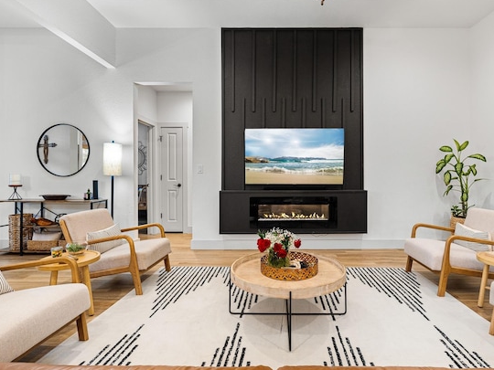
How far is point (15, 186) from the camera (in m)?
4.574
